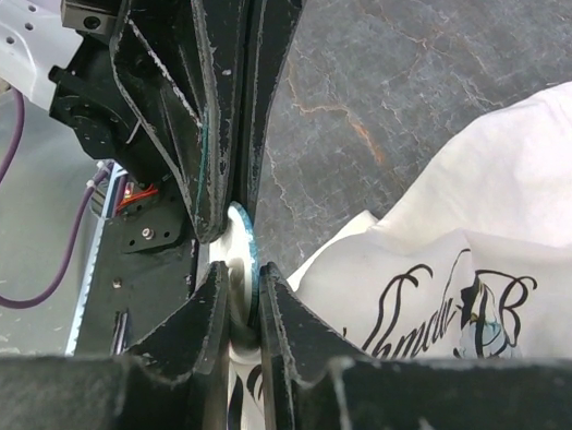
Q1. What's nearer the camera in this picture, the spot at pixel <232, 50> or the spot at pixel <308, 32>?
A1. the spot at pixel <232, 50>

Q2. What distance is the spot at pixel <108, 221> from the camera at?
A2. 0.474 meters

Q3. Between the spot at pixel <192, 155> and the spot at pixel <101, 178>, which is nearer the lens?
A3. the spot at pixel <192, 155>

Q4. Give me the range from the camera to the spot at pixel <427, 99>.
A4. 0.397 meters

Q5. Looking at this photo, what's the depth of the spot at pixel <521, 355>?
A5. 0.272 meters

